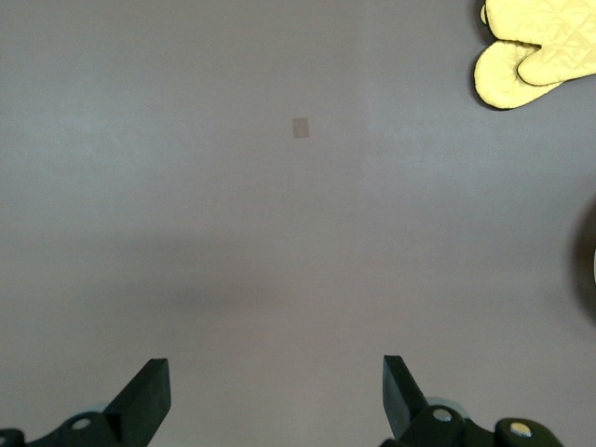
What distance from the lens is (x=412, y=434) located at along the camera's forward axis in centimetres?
9.7

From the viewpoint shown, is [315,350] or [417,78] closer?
[417,78]

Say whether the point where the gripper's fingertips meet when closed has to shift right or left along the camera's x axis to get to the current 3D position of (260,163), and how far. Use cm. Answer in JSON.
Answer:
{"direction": "left", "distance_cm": 5.3}

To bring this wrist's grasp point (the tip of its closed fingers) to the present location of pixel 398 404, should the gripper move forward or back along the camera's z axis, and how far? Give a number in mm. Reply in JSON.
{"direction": "back", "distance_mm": 40}

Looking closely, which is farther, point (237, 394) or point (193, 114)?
point (237, 394)

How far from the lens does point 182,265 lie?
592 mm

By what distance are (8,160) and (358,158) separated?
563mm

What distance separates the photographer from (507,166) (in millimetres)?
555

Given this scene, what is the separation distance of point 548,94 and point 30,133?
0.81 metres

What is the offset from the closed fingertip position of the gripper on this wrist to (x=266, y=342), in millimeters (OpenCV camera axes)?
(-47, 129, 437)

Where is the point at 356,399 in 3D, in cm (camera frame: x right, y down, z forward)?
(9.4, 29.1, 60.9)

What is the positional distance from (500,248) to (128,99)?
24.92 inches

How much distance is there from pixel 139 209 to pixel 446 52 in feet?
1.76

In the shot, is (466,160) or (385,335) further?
(385,335)

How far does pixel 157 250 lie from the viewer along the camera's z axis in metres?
0.59

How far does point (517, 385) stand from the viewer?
596 millimetres

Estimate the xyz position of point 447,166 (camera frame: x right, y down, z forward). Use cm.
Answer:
(22.7, -9.5, 55.8)

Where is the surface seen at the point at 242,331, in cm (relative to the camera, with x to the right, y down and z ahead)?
(-9.7, 17.4, 60.1)

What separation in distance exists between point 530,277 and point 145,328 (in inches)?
25.12

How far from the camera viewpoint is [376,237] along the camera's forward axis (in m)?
0.57

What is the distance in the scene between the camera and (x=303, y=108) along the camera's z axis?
55.5cm

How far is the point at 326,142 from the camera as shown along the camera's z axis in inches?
22.04

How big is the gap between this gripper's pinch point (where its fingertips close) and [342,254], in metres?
0.42

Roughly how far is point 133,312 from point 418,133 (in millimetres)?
547

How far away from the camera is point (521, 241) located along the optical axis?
1.864ft
